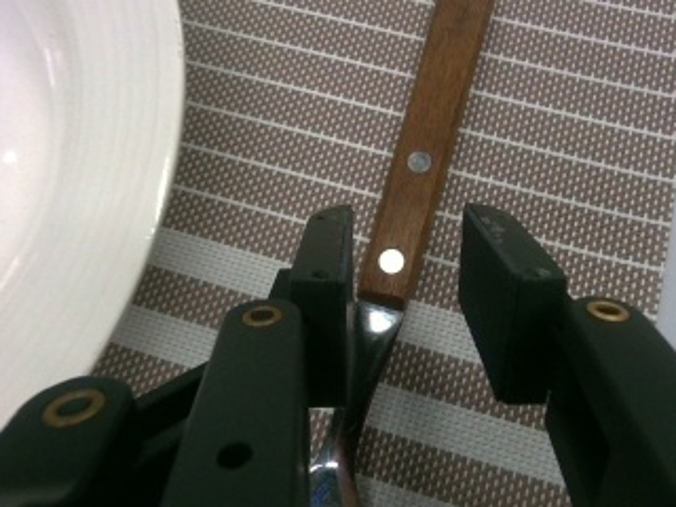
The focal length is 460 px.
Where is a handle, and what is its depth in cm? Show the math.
Pixel: (421, 161)
Edges: (398, 142), (449, 156)
Size in the image = sqrt((449 - 398)^2 + (156 - 142)^2) = 53 px
Actual size ≈ 1.4 cm
Depth = focal length * actual size / size in the image = 460 * 1.4 / 53 = 12.2 cm
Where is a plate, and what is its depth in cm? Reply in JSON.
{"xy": [58, 72], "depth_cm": 12.4}
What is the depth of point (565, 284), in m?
0.073
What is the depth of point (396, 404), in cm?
11.8
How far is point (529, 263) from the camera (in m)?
0.076
